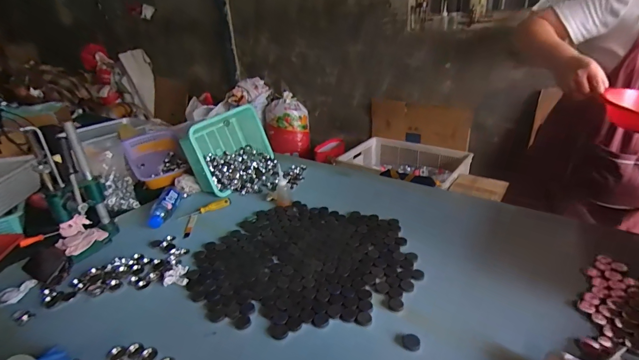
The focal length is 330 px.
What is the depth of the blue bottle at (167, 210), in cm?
120.2
